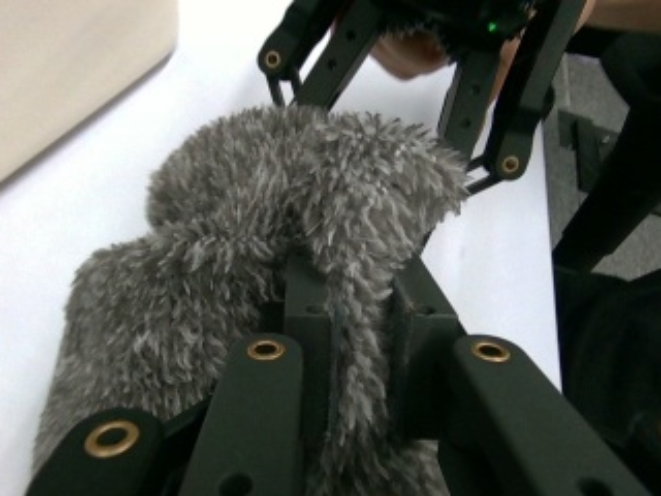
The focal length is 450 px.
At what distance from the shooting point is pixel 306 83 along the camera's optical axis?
14.6cm

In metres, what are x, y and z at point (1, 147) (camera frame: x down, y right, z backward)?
(-0.049, -0.160, -0.209)

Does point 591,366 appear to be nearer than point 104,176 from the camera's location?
No

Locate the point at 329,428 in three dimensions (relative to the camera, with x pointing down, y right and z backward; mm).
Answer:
(33, 0, -81)

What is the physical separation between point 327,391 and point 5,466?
16.7 centimetres

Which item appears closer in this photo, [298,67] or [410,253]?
[410,253]

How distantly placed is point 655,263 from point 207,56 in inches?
50.02

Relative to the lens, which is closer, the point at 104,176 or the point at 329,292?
the point at 329,292

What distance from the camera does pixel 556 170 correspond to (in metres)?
1.28

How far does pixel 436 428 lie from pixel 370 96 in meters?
0.28

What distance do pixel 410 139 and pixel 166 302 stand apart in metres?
0.06

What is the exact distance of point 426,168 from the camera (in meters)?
0.10

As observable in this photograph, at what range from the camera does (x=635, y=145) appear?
0.42 metres

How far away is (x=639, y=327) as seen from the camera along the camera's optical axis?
1.106ft

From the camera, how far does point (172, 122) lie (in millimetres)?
273

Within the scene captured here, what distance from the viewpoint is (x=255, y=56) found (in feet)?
1.04

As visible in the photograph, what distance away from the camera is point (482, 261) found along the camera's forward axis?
0.26 metres

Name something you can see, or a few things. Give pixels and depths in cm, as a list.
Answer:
- fuzzy cover [286, 207]: 9.7 cm
